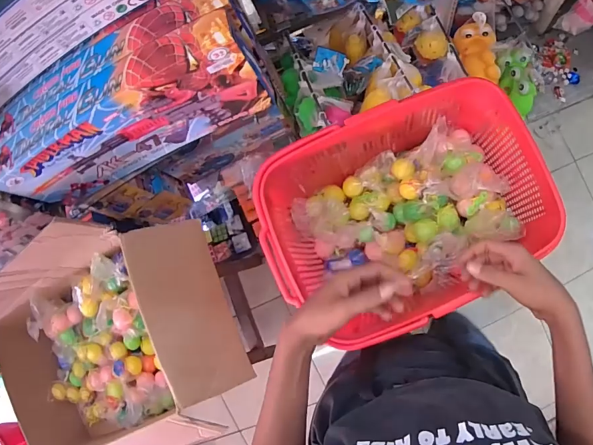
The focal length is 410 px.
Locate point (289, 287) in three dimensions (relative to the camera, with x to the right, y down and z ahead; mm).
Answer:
(-11, 85, 543)

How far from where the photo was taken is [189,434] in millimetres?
652

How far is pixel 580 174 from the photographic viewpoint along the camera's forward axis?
4.080 feet

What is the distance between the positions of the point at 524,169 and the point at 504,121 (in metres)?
0.081

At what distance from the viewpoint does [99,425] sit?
76.6cm

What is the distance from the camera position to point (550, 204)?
1.656 feet

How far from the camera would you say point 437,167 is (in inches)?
24.11

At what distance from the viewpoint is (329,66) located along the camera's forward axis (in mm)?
749

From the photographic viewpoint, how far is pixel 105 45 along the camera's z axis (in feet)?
1.476

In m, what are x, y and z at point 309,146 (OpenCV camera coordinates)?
(0.017, -0.107, 0.582)

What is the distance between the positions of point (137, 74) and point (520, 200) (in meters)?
0.582

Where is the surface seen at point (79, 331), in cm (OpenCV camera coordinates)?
(-49.4, 22.8, 79.6)

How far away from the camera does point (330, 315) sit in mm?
433

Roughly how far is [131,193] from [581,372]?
30.69 inches

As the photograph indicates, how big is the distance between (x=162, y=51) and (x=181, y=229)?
31.3 centimetres

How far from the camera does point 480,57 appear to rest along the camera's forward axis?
774mm
